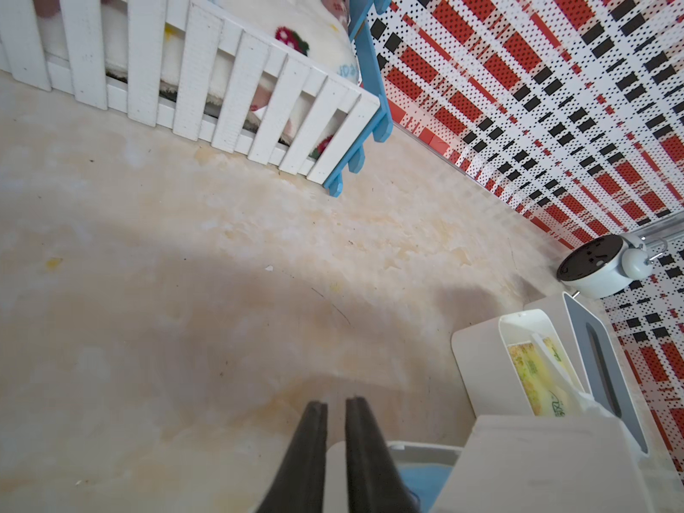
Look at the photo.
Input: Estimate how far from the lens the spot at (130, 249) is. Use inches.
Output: About 7.4 in
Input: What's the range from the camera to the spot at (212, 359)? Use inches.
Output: About 7.5 in
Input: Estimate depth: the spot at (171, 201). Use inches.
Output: About 8.6 in
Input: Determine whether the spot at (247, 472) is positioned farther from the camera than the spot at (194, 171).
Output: Nope
